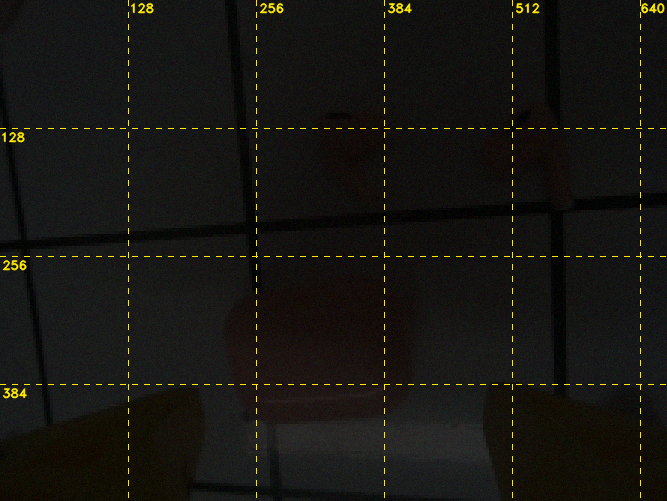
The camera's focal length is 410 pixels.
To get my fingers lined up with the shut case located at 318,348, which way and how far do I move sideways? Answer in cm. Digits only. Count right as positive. -0.7
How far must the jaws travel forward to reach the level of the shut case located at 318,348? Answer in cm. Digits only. 3.2
